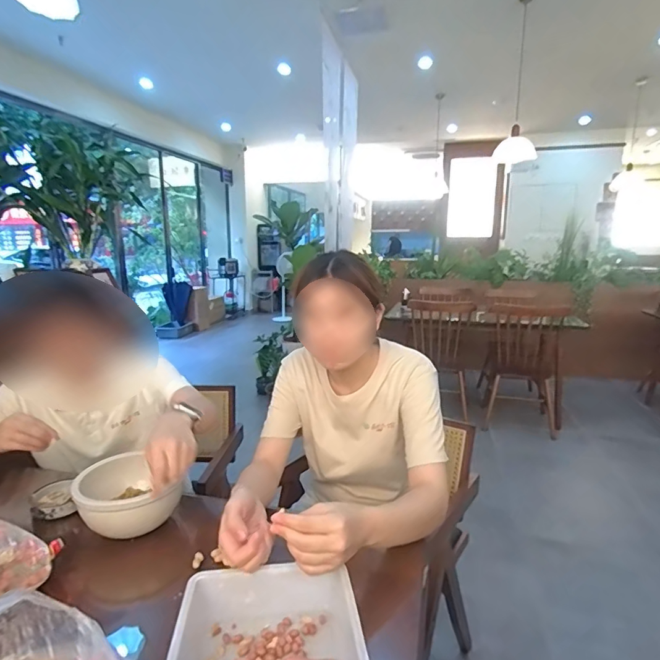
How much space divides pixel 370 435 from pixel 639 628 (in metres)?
1.18

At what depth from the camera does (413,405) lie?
89.6 centimetres

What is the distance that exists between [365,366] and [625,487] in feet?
6.39

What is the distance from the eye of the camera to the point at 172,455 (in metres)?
0.62

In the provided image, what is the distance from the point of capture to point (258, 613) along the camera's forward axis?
0.58m

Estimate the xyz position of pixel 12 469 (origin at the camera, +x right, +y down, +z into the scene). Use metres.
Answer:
(-0.708, 0.312, 0.958)

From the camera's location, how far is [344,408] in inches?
38.35

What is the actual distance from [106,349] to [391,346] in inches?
29.18

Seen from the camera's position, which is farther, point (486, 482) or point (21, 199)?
point (486, 482)

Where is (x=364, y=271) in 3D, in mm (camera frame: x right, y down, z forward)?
(71, -119, 875)

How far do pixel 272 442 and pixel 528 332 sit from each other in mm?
2218

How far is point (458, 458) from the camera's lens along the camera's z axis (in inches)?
46.34

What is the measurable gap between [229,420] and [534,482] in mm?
1584

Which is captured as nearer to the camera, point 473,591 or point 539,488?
point 473,591

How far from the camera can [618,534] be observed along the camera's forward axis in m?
1.78

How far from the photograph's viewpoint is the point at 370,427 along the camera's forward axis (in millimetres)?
968

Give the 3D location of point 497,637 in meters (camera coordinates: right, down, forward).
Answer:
(0.528, 0.970, 1.355)

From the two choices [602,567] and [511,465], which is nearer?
[602,567]

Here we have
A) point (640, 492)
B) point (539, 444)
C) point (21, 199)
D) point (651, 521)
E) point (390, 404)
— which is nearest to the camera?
point (390, 404)

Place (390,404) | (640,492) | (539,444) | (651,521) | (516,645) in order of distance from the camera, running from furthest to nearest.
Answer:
(539,444), (640,492), (651,521), (516,645), (390,404)

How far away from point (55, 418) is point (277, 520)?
72.0 centimetres

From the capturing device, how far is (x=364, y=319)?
2.858 ft

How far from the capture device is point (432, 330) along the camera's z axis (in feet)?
9.37
